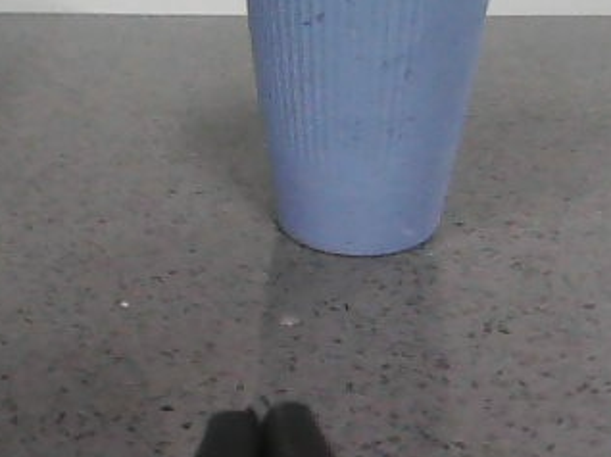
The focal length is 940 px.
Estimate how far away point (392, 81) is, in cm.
27.2
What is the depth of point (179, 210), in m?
0.340
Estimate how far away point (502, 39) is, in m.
0.524
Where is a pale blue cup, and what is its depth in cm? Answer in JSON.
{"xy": [371, 60], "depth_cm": 26.8}
